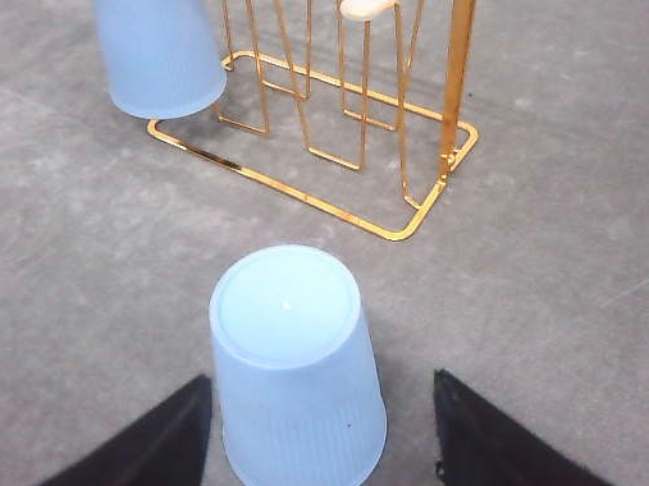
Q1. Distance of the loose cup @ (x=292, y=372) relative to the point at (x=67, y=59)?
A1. 44.7 cm

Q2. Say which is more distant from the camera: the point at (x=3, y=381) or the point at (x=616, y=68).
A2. The point at (x=616, y=68)

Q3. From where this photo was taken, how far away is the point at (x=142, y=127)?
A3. 45.9 cm

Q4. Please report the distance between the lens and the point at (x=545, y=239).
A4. 36.6 cm

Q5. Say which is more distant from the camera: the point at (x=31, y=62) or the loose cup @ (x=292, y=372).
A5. The point at (x=31, y=62)

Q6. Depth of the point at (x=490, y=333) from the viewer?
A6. 32.5 cm

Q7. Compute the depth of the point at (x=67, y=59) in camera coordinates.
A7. 52.8 cm

